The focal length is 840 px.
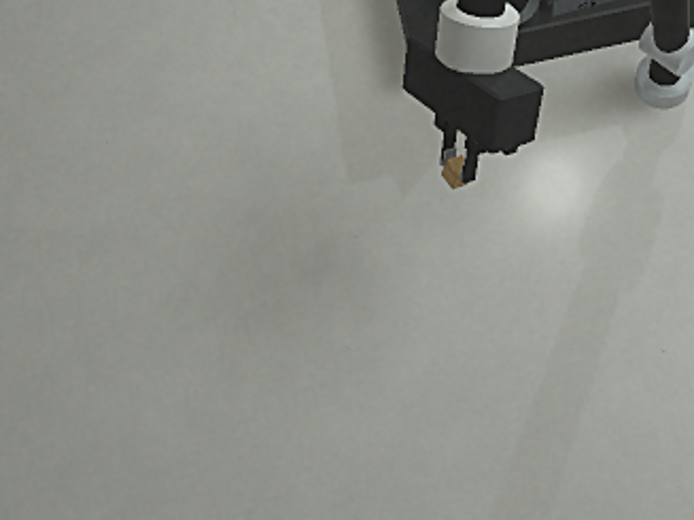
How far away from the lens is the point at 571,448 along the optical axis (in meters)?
0.918

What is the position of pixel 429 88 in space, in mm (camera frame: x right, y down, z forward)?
(74, -154, 739)

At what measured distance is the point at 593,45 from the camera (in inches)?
42.56

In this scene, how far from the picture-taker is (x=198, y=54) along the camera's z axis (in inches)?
47.75

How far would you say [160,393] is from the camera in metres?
1.033

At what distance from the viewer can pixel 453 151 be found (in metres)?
0.788

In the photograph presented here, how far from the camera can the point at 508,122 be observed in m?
0.680

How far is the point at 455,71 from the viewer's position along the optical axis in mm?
698

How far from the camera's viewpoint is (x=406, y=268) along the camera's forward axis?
1029mm

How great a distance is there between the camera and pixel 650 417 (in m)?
0.912
